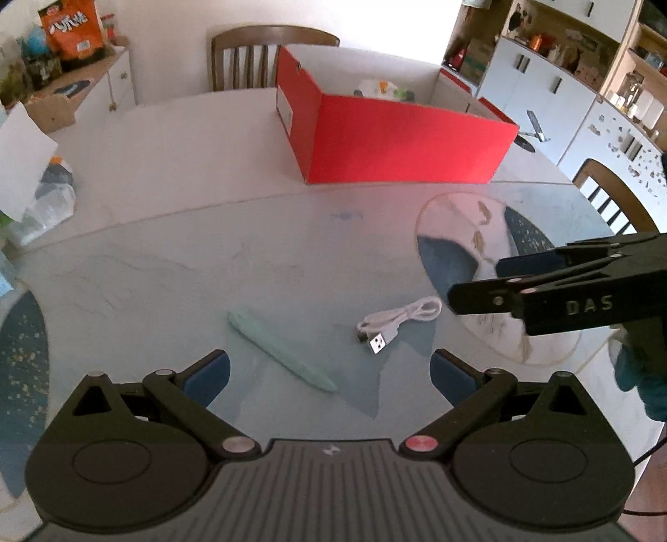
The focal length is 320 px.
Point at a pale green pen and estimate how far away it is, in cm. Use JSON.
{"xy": [282, 352], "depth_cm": 21.6}
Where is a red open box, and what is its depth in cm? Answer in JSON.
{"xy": [396, 142], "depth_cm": 30.7}
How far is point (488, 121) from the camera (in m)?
0.302
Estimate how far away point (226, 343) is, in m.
0.216
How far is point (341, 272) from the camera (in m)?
0.269
